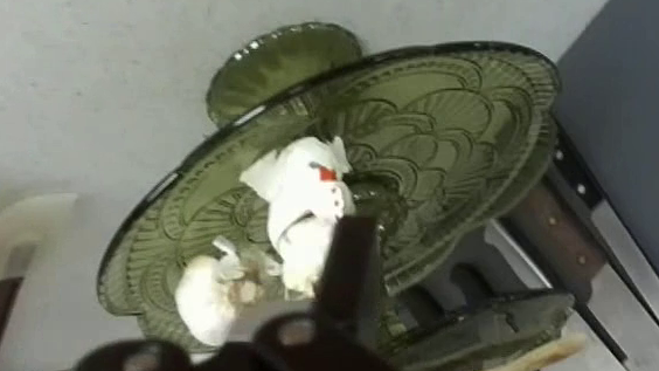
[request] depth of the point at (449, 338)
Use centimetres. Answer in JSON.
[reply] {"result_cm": 44.2}
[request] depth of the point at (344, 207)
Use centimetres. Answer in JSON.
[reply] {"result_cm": 42.8}
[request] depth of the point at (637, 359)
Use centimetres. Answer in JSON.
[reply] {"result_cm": 67.5}
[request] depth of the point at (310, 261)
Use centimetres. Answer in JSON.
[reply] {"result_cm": 45.1}
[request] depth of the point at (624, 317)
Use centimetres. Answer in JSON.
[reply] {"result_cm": 68.3}
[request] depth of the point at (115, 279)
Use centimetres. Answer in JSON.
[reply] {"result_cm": 49.2}
